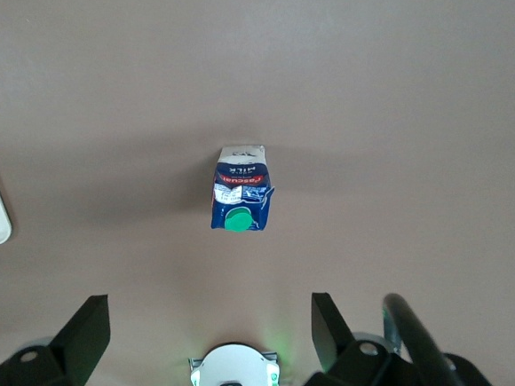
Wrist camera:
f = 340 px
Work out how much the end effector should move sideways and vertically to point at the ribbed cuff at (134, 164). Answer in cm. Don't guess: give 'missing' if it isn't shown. missing
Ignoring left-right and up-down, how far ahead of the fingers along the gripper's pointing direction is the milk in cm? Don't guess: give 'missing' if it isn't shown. 25.0 centimeters.
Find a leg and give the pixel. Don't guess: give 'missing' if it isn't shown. missing
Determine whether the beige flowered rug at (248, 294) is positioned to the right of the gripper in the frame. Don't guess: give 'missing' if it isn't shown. missing
